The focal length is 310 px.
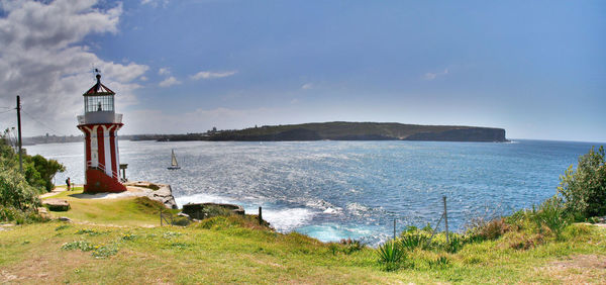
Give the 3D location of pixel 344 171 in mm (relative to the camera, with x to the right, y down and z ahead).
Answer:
(7889, 5417, 58500)

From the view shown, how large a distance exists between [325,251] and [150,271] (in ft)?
18.3

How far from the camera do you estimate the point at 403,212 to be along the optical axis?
28.0m

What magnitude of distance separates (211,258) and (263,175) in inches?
1783

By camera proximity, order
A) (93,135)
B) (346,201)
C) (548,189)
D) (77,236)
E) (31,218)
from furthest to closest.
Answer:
(548,189), (346,201), (93,135), (31,218), (77,236)

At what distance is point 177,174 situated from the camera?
58.9m

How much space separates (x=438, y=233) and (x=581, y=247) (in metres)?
5.67

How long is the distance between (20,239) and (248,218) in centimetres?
994

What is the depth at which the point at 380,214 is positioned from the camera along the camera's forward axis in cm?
2752

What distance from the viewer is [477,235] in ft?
39.7

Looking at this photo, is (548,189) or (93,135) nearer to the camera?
(93,135)

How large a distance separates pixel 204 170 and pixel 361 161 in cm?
3707

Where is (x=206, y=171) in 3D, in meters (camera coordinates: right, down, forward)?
(-19.33, 5.77, 62.28)

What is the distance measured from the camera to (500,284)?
733cm

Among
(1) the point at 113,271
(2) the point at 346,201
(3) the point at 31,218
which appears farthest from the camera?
(2) the point at 346,201

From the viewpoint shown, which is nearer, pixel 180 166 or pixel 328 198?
pixel 328 198

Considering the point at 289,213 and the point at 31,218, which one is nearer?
the point at 31,218

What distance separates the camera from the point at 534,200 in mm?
32250

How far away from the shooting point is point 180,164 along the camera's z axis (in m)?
79.1

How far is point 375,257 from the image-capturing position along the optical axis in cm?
1030

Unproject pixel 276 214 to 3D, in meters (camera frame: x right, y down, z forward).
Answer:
(-2.45, 6.62, 28.48)

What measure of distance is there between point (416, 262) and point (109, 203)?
72.0 ft

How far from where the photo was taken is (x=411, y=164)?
7012 cm
